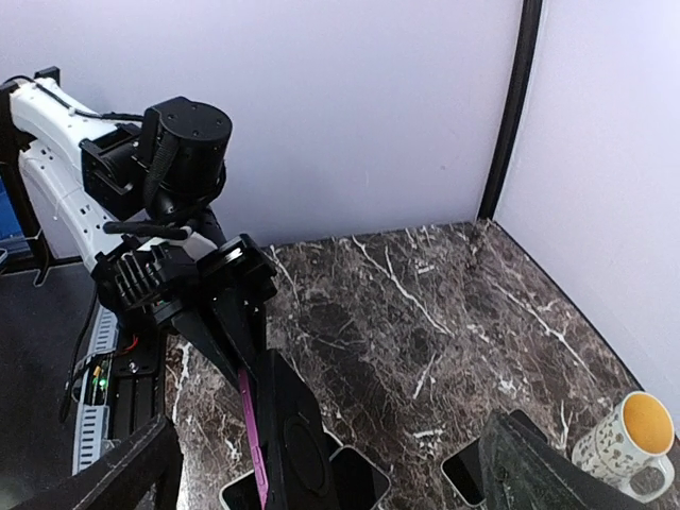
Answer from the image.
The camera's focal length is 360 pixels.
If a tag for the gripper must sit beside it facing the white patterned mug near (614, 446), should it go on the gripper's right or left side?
right
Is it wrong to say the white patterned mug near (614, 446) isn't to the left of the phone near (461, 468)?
no
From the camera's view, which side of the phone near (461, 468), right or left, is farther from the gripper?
right
